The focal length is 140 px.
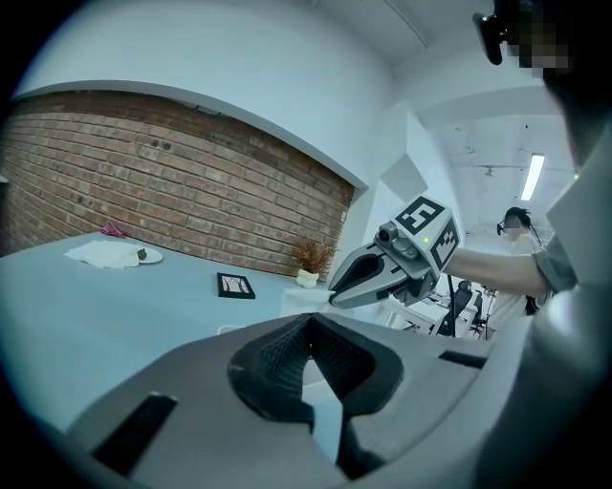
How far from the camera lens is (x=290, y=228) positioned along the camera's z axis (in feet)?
2.569

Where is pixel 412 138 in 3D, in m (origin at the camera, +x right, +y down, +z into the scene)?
(0.668, -0.670, 0.671)

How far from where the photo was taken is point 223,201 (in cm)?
60.2

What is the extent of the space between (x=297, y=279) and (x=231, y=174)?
0.607 m

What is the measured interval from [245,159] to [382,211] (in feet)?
2.718

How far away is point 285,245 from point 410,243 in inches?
26.41

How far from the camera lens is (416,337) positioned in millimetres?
55

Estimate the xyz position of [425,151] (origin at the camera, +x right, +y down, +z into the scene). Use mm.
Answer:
(861, -675, 772)

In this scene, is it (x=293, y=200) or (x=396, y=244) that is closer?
(x=396, y=244)

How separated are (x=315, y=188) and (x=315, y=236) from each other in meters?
0.284

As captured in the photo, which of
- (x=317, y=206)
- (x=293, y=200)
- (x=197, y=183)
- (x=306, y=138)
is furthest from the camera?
(x=317, y=206)

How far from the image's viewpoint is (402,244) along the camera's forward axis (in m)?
0.171

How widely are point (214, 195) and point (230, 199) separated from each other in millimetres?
77

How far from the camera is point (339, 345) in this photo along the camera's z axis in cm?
7.0

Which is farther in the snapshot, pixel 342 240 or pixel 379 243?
pixel 342 240

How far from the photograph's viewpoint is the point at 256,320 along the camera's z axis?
33.0 centimetres

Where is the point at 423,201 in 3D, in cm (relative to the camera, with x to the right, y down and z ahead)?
(15.8, -5.8, 16.2)

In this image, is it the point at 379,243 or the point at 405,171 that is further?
the point at 405,171

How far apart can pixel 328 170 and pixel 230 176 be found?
562 millimetres

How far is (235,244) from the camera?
66.1cm

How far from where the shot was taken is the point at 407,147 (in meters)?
0.645

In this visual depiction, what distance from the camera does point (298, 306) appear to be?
0.172 meters

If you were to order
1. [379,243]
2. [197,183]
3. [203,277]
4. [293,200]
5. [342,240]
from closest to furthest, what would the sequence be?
[379,243], [203,277], [197,183], [293,200], [342,240]
